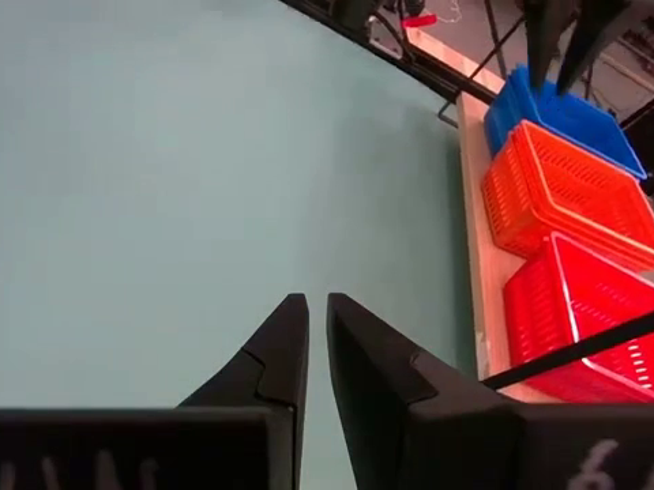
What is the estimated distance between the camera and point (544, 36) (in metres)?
0.34

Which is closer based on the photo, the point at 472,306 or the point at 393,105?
the point at 472,306

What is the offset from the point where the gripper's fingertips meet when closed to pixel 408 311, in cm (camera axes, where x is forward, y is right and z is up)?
(28.1, 6.9, -3.8)

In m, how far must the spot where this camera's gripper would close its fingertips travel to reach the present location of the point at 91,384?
0.20

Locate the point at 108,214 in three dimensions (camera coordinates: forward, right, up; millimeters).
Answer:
(301, -155, 22)

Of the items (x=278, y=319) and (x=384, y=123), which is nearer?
(x=278, y=319)

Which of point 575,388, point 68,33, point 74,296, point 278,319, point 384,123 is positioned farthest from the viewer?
point 384,123

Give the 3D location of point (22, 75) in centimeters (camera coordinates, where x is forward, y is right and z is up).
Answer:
(32.6, -24.0, 13.4)

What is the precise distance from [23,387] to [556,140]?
0.48 metres

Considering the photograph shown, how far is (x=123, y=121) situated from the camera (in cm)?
35.0

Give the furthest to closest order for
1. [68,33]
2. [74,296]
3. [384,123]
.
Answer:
[384,123]
[68,33]
[74,296]

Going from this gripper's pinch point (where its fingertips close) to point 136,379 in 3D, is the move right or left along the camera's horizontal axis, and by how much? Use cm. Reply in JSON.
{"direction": "left", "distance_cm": 11.3}

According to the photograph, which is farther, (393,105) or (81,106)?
(393,105)

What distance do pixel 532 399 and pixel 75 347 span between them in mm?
314

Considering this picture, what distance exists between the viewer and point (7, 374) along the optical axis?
0.22m

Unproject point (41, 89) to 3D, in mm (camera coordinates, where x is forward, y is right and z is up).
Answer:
(328, -225, 123)

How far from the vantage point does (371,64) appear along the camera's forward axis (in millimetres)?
597

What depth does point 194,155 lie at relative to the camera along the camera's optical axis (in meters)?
0.37

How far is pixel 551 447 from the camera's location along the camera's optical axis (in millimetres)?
37

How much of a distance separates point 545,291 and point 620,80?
15.201 ft

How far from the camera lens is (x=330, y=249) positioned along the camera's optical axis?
38.5cm

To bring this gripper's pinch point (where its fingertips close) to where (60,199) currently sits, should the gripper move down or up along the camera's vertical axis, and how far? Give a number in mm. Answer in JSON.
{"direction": "up", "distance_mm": 50}

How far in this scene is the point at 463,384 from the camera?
6.4 centimetres

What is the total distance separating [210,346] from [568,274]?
0.29m

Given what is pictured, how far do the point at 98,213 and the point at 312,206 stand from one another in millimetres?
181

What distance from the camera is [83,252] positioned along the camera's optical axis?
0.28m

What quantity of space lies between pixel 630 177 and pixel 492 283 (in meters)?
0.21
